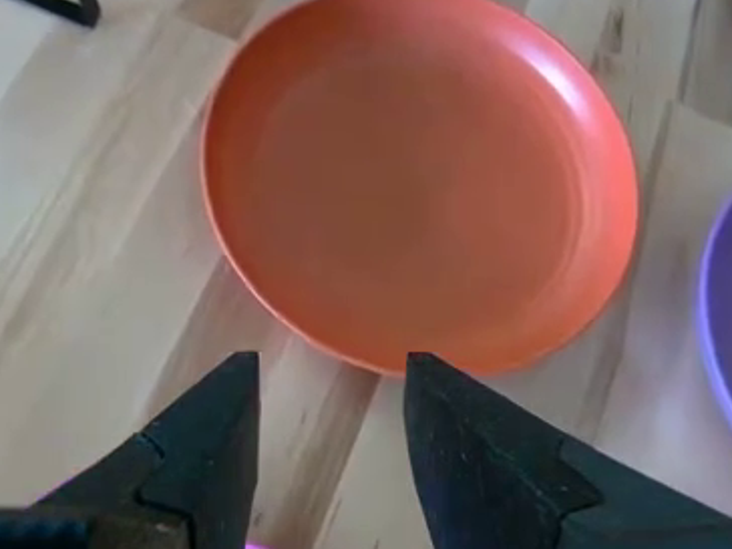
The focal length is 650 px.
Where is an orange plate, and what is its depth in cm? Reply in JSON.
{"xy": [417, 173], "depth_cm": 31.7}
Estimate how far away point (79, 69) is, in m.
0.332
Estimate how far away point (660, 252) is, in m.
0.321
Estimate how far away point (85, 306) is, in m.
0.291
